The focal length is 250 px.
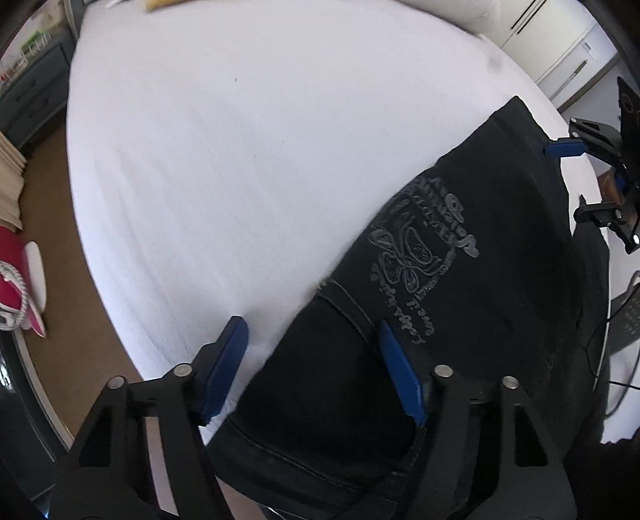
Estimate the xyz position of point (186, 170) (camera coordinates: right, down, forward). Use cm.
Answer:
(-7.2, -5.2, 11.6)

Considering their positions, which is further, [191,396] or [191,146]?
[191,146]

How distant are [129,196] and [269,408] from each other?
144mm

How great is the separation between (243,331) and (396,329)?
0.222 ft

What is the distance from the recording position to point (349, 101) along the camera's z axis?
0.147m

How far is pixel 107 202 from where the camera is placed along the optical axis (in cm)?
11.5

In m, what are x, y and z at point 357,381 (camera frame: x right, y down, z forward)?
(0.020, 0.055, 0.107)

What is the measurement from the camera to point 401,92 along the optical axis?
167 millimetres

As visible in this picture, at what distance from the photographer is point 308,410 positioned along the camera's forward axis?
10.2cm

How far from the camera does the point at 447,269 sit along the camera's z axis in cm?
12.7

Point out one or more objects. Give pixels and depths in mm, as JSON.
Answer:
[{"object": "white bed", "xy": [239, 180], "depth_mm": 118}, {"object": "gray drawing", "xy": [420, 248], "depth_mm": 125}]

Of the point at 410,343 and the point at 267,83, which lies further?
the point at 267,83

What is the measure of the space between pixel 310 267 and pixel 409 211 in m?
0.065

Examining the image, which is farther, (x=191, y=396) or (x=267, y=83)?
(x=267, y=83)

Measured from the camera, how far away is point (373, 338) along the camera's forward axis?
114 millimetres

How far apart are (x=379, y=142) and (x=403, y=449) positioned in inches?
7.20

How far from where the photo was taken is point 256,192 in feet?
0.386

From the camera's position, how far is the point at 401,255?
0.122m
